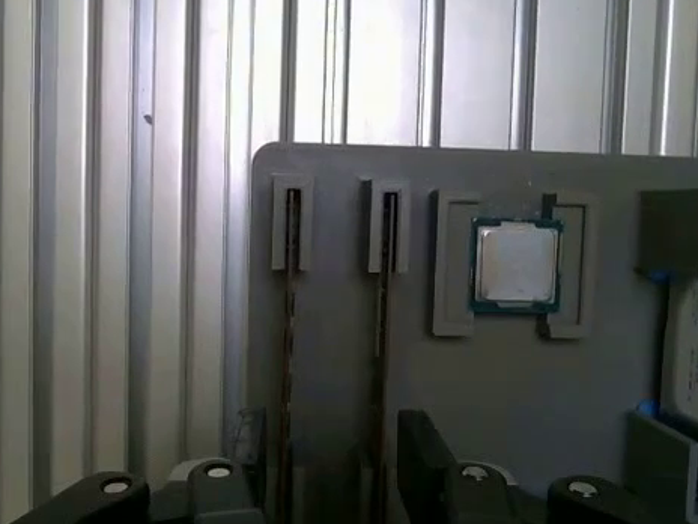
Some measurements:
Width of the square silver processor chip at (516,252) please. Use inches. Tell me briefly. It measures about 1.3 inches.
